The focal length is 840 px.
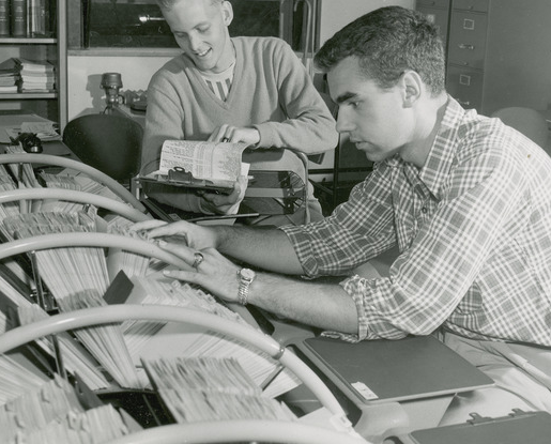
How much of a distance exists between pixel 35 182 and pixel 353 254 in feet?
2.55

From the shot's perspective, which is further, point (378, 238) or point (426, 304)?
point (378, 238)

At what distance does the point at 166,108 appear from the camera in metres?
2.86

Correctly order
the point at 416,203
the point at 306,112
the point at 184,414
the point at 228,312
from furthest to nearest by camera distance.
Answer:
the point at 306,112 → the point at 416,203 → the point at 228,312 → the point at 184,414

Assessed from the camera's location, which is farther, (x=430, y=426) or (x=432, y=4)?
(x=432, y=4)

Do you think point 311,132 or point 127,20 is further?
point 127,20

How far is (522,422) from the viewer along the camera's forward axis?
45.4 inches

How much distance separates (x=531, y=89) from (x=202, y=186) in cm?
325

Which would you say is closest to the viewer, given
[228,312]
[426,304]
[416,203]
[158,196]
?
[228,312]

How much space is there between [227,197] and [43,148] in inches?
55.4

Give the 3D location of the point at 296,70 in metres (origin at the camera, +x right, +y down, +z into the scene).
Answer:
(0.08, -0.55, 3.01)

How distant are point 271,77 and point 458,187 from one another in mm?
1535

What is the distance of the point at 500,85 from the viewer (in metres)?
4.80

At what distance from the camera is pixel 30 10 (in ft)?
15.4

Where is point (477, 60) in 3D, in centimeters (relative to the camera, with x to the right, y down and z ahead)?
(119, -95, 483)

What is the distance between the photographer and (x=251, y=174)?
2678 millimetres

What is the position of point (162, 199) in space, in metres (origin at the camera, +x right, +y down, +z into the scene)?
(-0.33, -0.07, 2.48)

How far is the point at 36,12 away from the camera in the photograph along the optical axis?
15.5ft

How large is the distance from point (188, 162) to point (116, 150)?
1.40 m

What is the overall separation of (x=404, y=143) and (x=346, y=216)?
37 centimetres

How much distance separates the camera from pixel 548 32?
15.7 ft

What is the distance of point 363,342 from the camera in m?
1.37

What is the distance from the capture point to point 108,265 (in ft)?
4.48
